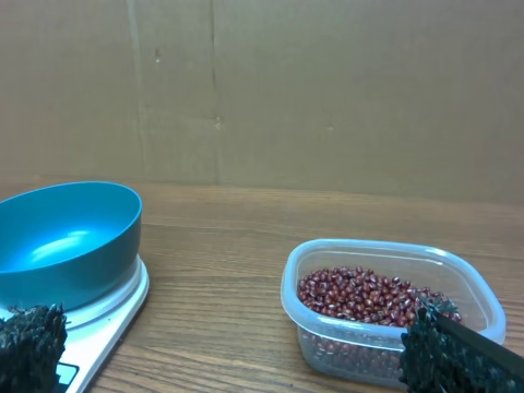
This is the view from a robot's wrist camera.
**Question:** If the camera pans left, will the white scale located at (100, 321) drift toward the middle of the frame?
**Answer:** Yes

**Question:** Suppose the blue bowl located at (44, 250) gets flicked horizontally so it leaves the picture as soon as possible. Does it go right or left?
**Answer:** Left

